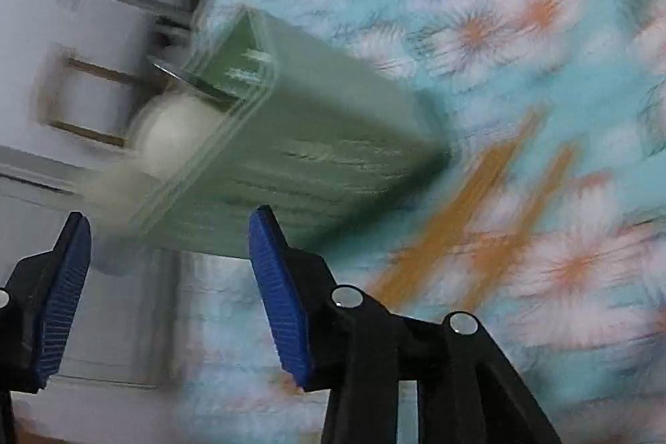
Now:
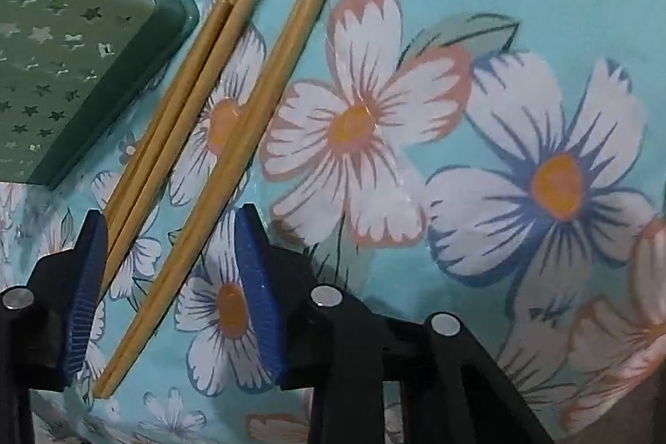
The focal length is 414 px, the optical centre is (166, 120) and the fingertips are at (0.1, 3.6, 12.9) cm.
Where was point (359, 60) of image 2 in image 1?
[584, 226]
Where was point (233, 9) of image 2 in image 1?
[497, 163]
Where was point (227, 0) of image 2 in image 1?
[491, 153]
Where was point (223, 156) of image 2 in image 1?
[483, 276]
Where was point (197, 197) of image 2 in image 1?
[456, 301]
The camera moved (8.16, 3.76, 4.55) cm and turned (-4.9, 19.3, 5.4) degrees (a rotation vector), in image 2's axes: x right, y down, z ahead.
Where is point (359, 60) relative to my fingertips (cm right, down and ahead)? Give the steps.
In image 1: (584, 226)
Lens distortion: too large to triangulate
Depth: about 11.6 cm
Right of the camera: about 5.9 cm
Down from the camera: about -1.8 cm
From the fingertips = (right, down, depth) - fingertips = (5.9, -1.8, 11.6) - (0.1, 3.6, 12.9) = (5.8, -5.4, -1.3) cm
If I closed now, would that point be between the fingertips? no
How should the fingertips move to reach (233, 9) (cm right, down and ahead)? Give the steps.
In image 1: (497, 163)
Lens distortion: too large to triangulate
Depth: about 16.1 cm
Right of the camera: about 2.7 cm
Down from the camera: about -4.5 cm
From the fingertips = (right, down, depth) - fingertips = (2.7, -4.5, 16.1) - (0.1, 3.6, 12.9) = (2.6, -8.1, 3.2) cm
If I closed now, would that point be between the fingertips? no
